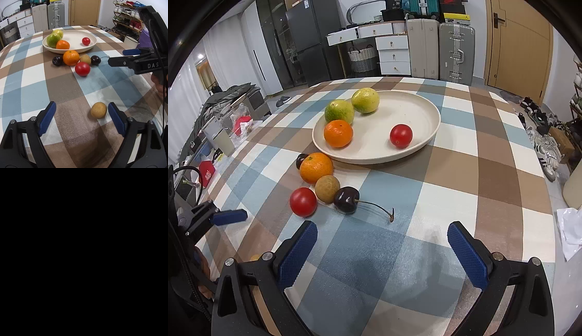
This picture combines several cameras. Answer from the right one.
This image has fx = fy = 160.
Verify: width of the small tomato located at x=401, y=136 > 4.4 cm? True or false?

False.

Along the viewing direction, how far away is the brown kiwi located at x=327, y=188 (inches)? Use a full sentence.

The brown kiwi located at x=327, y=188 is at a depth of 6.1 in.

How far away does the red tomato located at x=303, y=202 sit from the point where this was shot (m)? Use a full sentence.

The range from the camera to the red tomato located at x=303, y=202 is 0.147 m.

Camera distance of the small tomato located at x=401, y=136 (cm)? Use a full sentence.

Seen from the camera, the small tomato located at x=401, y=136 lies at a depth of 18.9 cm.

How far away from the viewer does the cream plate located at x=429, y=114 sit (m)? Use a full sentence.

The distance between the lens and the cream plate located at x=429, y=114 is 0.234 m.

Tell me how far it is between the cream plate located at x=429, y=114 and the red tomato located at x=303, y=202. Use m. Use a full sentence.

The straight-line distance between the cream plate located at x=429, y=114 and the red tomato located at x=303, y=202 is 0.220 m.

